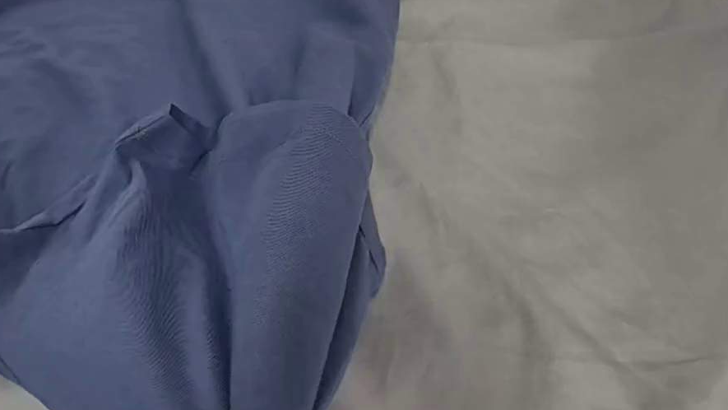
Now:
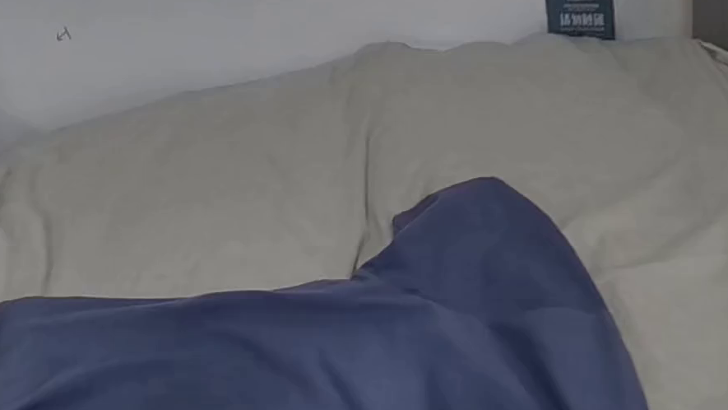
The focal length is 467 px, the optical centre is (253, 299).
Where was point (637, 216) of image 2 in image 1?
[501, 14]
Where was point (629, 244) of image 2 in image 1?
[481, 29]
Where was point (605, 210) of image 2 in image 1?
[466, 1]
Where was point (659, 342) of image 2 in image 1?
[482, 106]
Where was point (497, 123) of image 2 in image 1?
out of view
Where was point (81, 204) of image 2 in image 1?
out of view
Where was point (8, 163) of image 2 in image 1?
out of view
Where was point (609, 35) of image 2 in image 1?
out of view
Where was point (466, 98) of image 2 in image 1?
out of view
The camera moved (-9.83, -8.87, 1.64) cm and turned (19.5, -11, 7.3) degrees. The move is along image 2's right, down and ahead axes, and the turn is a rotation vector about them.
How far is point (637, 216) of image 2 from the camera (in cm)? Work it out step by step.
Same point in image 1: (501, 14)
Lens distortion: too large to triangulate
Depth ≈ 33.4 cm
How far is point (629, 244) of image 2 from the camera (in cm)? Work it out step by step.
Same point in image 1: (481, 29)
Lens distortion: too large to triangulate
Depth ≈ 31.7 cm
